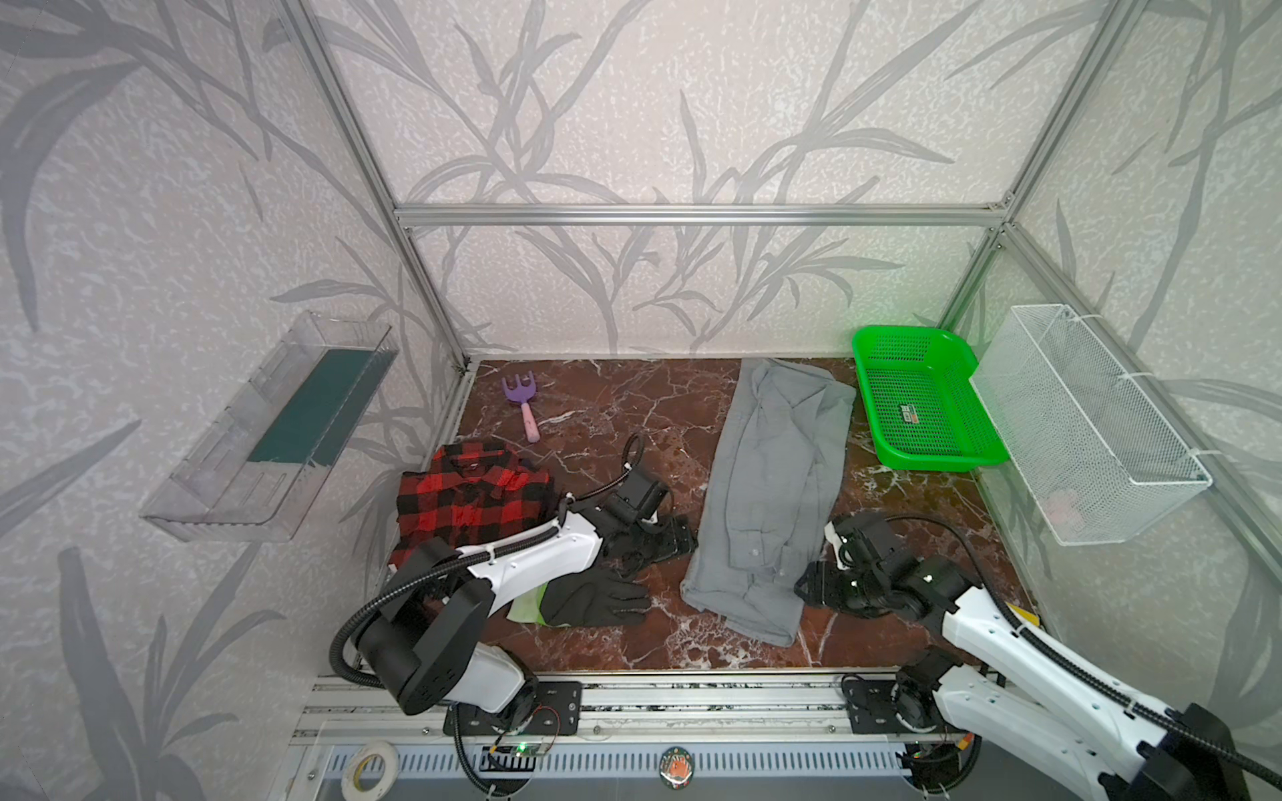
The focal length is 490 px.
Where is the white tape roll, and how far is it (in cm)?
(371, 769), 71.2 cm
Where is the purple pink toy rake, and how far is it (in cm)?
(521, 393), 117.5 cm
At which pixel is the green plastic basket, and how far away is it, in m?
(926, 408), 1.144 m
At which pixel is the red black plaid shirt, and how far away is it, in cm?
(486, 485), 92.7 cm
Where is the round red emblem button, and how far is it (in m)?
(677, 761), 0.710 m
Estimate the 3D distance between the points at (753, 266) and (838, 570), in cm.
66.6
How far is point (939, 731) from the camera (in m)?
0.73
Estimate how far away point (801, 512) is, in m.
0.96
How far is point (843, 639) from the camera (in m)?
0.83
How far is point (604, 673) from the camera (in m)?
0.81
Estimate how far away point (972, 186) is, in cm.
95.1
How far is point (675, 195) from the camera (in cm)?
96.6
